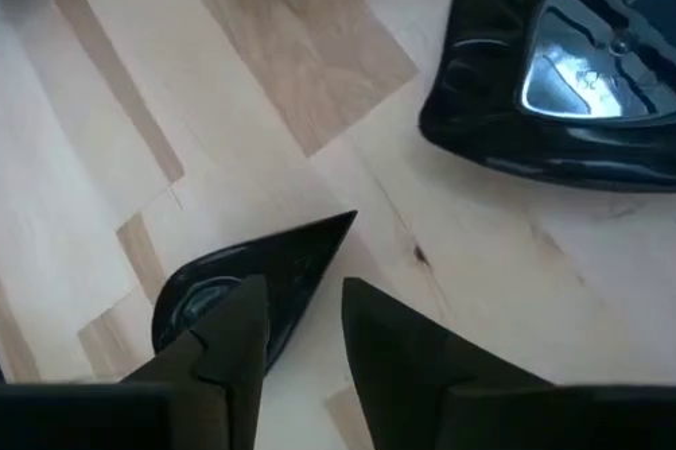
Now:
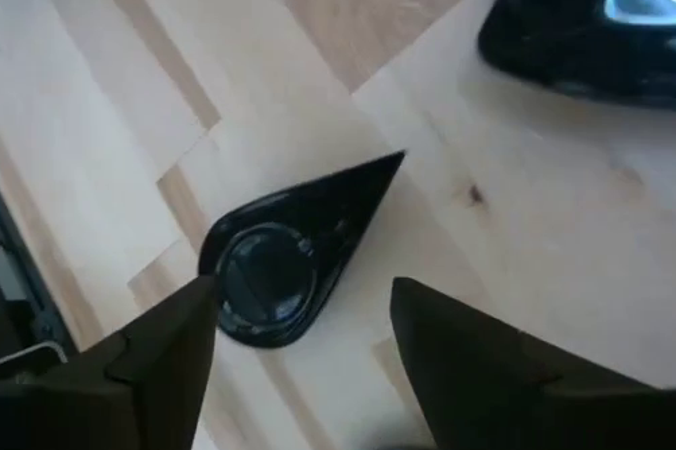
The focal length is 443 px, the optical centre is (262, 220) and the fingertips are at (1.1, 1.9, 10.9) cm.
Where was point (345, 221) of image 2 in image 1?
[300, 276]
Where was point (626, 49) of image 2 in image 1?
[538, 134]
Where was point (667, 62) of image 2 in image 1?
[574, 147]
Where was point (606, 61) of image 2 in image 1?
[525, 143]
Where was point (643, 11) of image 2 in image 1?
[553, 105]
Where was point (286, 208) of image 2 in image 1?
[243, 261]
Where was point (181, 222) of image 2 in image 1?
[138, 272]
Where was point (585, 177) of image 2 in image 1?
[512, 241]
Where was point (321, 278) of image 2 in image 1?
[276, 330]
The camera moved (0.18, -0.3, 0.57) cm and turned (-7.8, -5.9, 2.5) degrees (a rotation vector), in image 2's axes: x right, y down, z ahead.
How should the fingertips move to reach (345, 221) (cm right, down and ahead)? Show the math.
Same point in image 1: (300, 276)
Lens distortion: small
With the camera's turn undone = (300, 276) rotated by (7.8, 5.9, -2.5) degrees = (347, 213)
Parallax in y = 213 − 221 = -8 px, too small to triangulate
Estimated depth ≈ 13.6 cm
Right of the camera = (x − centre x) × depth / focal length = (345 − 262) × 13.6 / 443 = 2.5 cm
Down from the camera = (y − centre y) × depth / focal length = (221 − 220) × 13.6 / 443 = 0.0 cm
Offset = (right, down, depth) − fingertips = (2.5, 0.0, 13.6) − (1.1, 1.9, 10.9) = (1.4, -1.9, 2.7) cm
If I closed now, would that point be between the fingertips? no
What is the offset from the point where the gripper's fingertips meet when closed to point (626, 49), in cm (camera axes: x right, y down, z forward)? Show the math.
Same point in image 1: (538, 134)
Lens distortion: small
With the camera's turn undone = (538, 134) rotated by (7.8, 5.9, -2.5) degrees = (613, 45)
Parallax in x = 613 − 626 = -13 px
Pixels from centre = 613 − 262 = 351 px
Depth = (focal length × move right − pixels from centre × move ahead) / parallax = (443 × 0.18 − 351 × 0.57) / (-13) = (79.74 − 200.07) / (-13) = -120.33 / (-13) = 9.3 cm
Right of the camera = (x − centre x) × depth / focal length = (626 − 262) × 9.3 / 443 = 7.6 cm
Down from the camera = (y − centre y) × depth / focal length = (49 − 220) × 9.3 / 443 = -3.6 cm
Offset = (right, down, depth) − fingertips = (7.6, -3.6, 9.3) − (1.1, 1.9, 10.9) = (6.5, -5.5, -1.6) cm
If I closed now, would that point be between the fingertips? no
